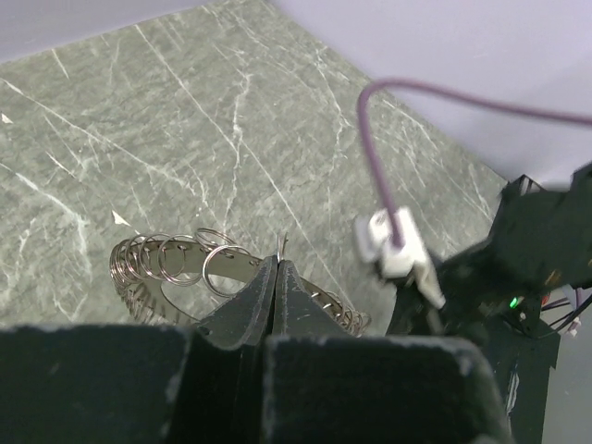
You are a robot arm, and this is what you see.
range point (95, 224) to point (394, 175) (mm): 468
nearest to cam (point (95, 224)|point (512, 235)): point (512, 235)
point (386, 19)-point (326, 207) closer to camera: point (326, 207)
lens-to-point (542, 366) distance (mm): 511
